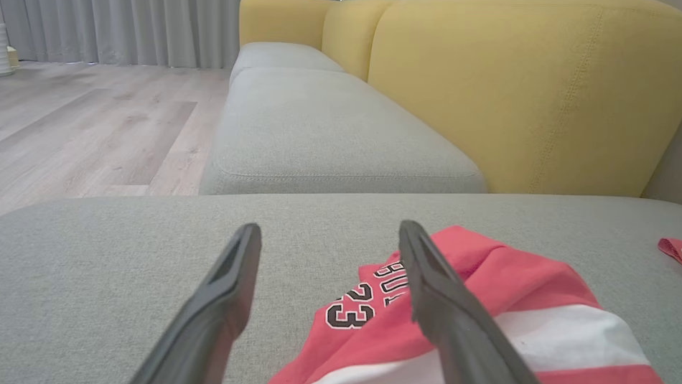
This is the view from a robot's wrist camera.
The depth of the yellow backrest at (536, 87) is 66.0 centimetres.
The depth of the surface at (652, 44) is 58.6 centimetres.
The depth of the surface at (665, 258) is 39.6 centimetres.
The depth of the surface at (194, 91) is 257.4 centimetres.
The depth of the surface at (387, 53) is 139.1 centimetres.
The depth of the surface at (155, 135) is 167.0 centimetres.
